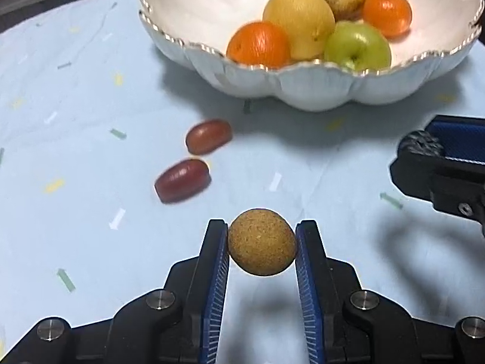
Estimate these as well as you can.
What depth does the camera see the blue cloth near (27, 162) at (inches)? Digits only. 8.9
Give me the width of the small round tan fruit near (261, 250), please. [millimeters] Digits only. 23
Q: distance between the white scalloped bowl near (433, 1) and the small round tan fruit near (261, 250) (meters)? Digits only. 0.304
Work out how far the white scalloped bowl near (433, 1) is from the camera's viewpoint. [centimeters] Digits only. 30.4
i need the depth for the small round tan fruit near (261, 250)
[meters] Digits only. 0.106
